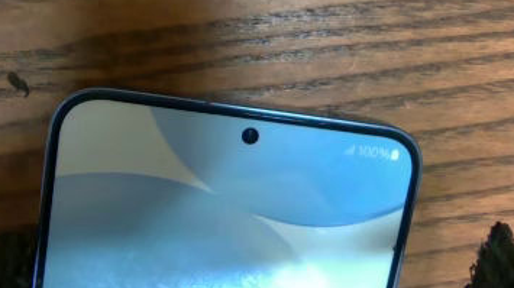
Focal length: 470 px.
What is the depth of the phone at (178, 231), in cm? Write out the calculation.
Actual size ≈ 8.0 cm
Edges: (41, 217), (401, 255)
Size in the image = √((401 - 41)² + (255 - 217)²) = 362 px
Depth = focal length · actual size / size in the image = 470 · 8.0 / 362 = 10.4 cm
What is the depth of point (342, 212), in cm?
10.6
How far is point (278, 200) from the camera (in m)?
0.10
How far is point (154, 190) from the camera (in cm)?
9.8
